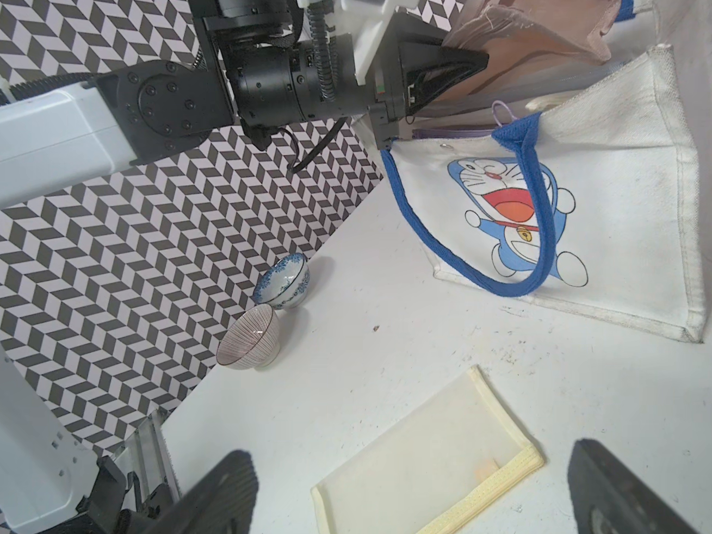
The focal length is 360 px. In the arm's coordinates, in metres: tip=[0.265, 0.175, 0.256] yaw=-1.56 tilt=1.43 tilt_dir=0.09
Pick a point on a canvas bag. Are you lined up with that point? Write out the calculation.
Canvas bag: pixel (631, 188)
Spot straight below the gripper: below the picture
Error right in the picture ≈ 0.139 m
Error up in the picture ≈ 0.191 m
Picture right, in the arm's axes = (cos(yaw), sin(yaw)) = (cos(-1.56), sin(-1.56)) = (0.011, -1.000)
Picture up, in the arm's axes = (-sin(yaw), cos(yaw)) = (1.000, 0.011)
Move = error right × picture right + error up × picture up = 0.139 × (0.011, -1.000) + 0.191 × (1.000, 0.011) = (0.193, -0.137) m
Goal = tip + move = (0.265, 0.175) + (0.193, -0.137) = (0.458, 0.038) m
Length of the move = √(0.193² + (-0.137)²) = 0.237 m
Lined up (within 0.02 m)? 0.237 ≥ 0.02, so no
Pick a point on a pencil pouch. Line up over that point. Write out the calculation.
Pencil pouch: pixel (534, 25)
Spot straight below the gripper: below the picture
Error right in the picture ≈ 0.119 m
Error up in the picture ≈ 0.257 m
Picture right, in the arm's axes = (cos(yaw), sin(yaw)) = (cos(-1.56), sin(-1.56)) = (0.011, -1.000)
Picture up, in the arm's axes = (-sin(yaw), cos(yaw)) = (1.000, 0.011)
Move = error right × picture right + error up × picture up = 0.119 × (0.011, -1.000) + 0.257 × (1.000, 0.011) = (0.258, -0.116) m
Goal = tip + move = (0.265, 0.175) + (0.258, -0.116) = (0.523, 0.059) m
Length of the move = √(0.258² + (-0.116)²) = 0.283 m
Lined up already (within 0.02 m)? 0.283 ≥ 0.02, so no
